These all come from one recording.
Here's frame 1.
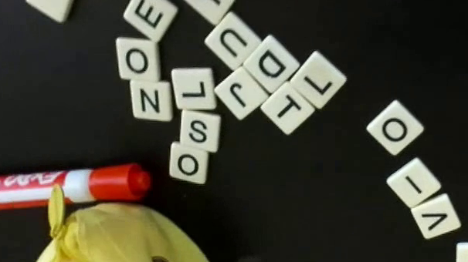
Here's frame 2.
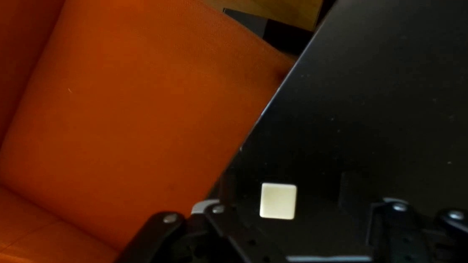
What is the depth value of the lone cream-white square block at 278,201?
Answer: approx. 174 millimetres
